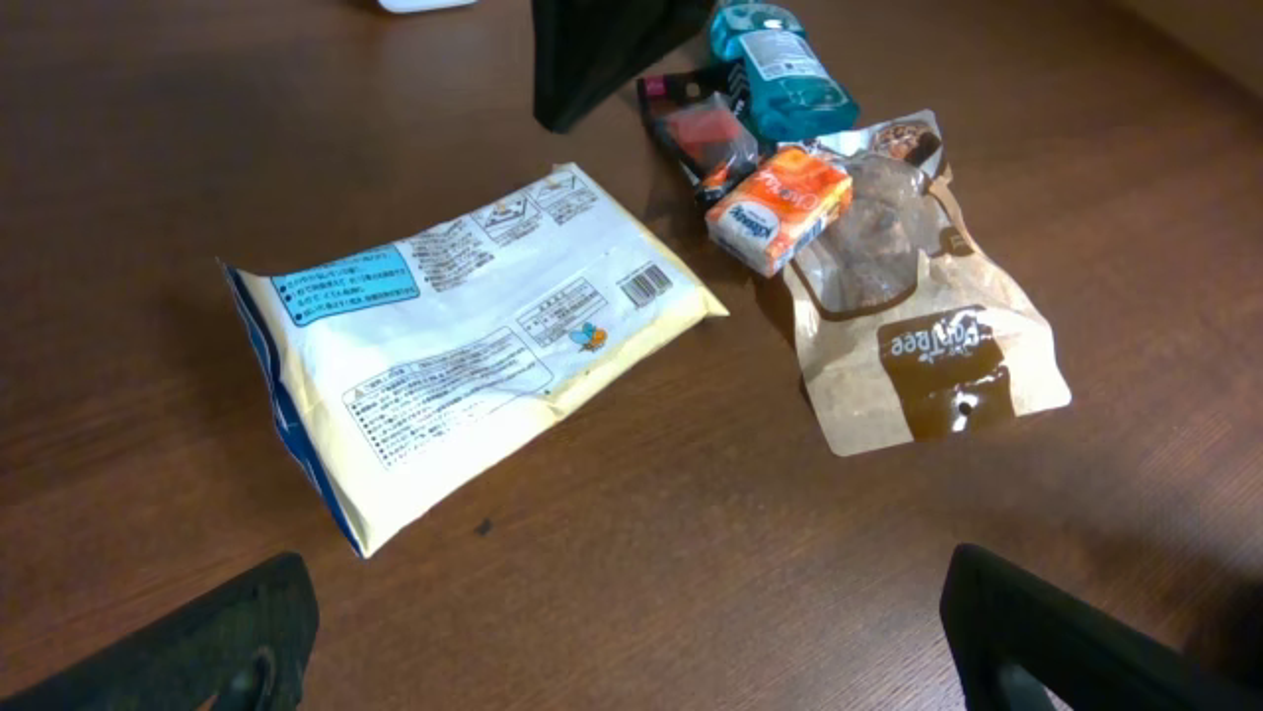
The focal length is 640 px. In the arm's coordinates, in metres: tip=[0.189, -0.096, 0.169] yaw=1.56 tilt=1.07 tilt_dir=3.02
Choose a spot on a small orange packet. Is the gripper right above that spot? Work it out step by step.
Small orange packet: at (792, 198)
Where the gripper would land: below the image
Offset right in the image ≈ 0.123 m
Offset up in the image ≈ 0.263 m
Image right, in the arm's axes = (cos(yaw), sin(yaw)) = (cos(1.56), sin(1.56)) = (0.011, 1.000)
Image up, in the arm's axes = (-sin(yaw), cos(yaw)) = (-1.000, 0.011)
Move = offset right × image right + offset up × image up = 0.123 × (0.011, 1.000) + 0.263 × (-1.000, 0.011) = (-0.262, 0.126) m
New position = tip + move = (0.189, -0.096) + (-0.262, 0.126) = (-0.073, 0.030) m
Distance to move = √((-0.262)² + 0.126²) = 0.291 m
Lined up (within 0.02 m)? 0.291 ≥ 0.02, so no
